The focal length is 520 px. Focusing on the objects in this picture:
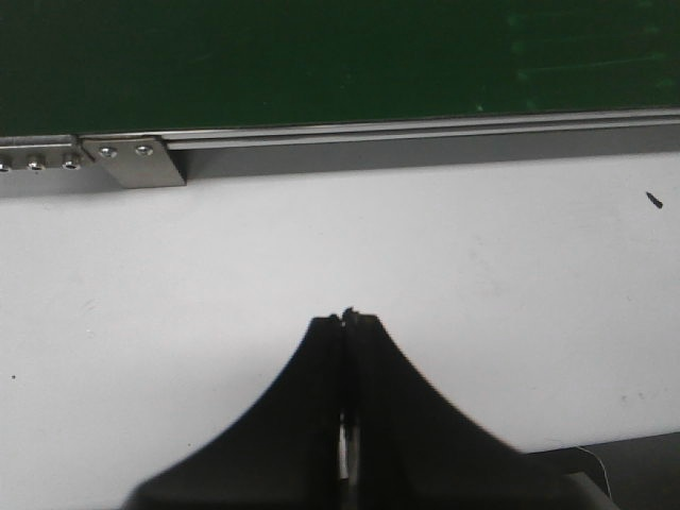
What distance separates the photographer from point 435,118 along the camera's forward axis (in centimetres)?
25.1

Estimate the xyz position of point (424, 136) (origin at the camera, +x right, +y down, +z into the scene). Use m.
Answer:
(0.043, -0.050, 0.269)

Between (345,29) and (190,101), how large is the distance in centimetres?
8.2

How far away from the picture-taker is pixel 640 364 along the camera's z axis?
0.312 metres

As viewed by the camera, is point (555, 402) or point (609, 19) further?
point (555, 402)

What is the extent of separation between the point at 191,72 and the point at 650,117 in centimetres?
23.3

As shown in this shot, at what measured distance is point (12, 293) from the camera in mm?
280

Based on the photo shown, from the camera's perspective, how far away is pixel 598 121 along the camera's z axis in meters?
0.273

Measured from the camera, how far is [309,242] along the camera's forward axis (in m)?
0.305

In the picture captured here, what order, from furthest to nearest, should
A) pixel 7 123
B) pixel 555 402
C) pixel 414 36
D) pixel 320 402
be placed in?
pixel 555 402 → pixel 414 36 → pixel 7 123 → pixel 320 402

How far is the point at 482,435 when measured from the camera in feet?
0.220

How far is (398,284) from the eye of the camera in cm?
30.6

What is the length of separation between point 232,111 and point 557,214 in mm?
208

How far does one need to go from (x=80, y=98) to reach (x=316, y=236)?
138 millimetres

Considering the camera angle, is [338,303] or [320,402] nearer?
[320,402]

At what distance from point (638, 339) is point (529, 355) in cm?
6.9

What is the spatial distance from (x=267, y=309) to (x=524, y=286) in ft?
0.501

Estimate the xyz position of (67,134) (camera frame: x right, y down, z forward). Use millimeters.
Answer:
(-119, -43, 229)

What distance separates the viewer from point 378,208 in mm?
314

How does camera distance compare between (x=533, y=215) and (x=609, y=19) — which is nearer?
(x=609, y=19)

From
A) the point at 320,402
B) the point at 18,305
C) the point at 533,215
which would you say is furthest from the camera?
the point at 533,215

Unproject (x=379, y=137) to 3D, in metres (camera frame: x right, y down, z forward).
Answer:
(0.020, -0.048, 0.263)

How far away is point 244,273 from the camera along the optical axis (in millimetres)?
297
